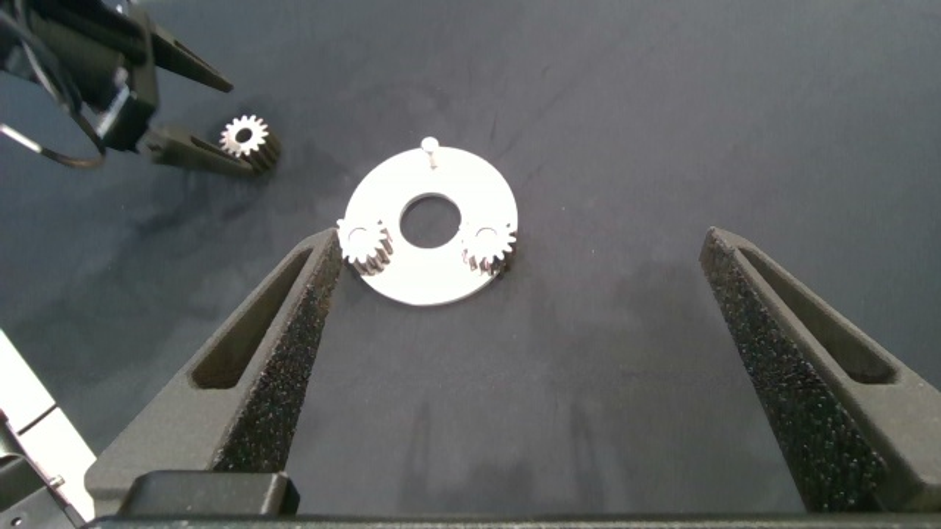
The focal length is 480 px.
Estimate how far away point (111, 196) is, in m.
0.415
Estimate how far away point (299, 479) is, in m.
0.319
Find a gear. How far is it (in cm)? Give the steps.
Position in the image: (246, 141)
Edges: (242, 157), (265, 123)
Size in the image = √((265 - 242)² + (157 - 123)²) = 41 px
Physical size ≈ 3.4 cm
Distance from the camera = focal length · physical size / size in the image = 480 · 3.4 / 41 = 39.8 cm
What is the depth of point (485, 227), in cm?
36.3
